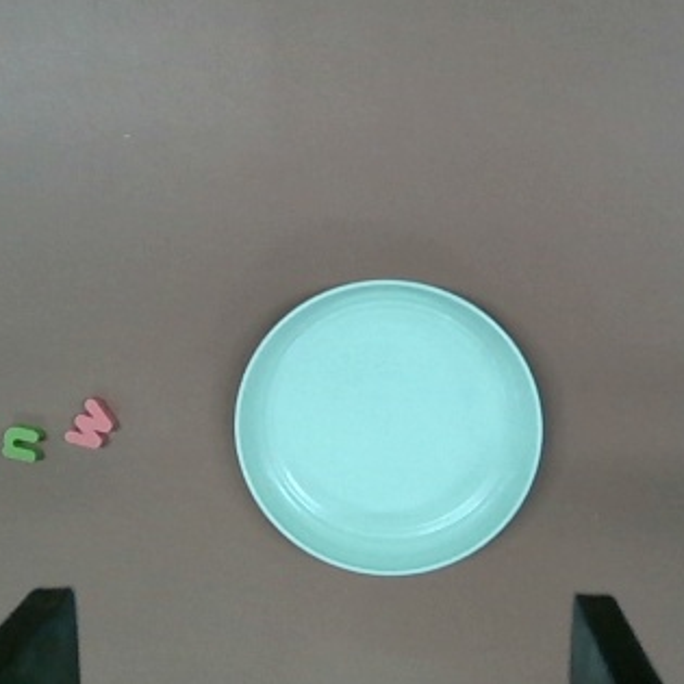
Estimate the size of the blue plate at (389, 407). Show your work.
Physical span ≈ 19.8 cm
Opposite edges: (235, 427), (541, 427)
Span in the image = 541 − 235 = 306 px
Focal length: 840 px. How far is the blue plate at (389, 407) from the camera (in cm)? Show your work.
Distance = focal length × physical span / span in the image = 840 × 19.8 / 306 = 54.4 cm
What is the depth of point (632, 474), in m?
0.56
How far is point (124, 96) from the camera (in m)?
0.54
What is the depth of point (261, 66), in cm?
53.0
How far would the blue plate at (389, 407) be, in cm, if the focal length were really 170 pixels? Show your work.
Distance = focal length × physical span / span in the image = 170 × 19.8 / 306 = 11.0 cm
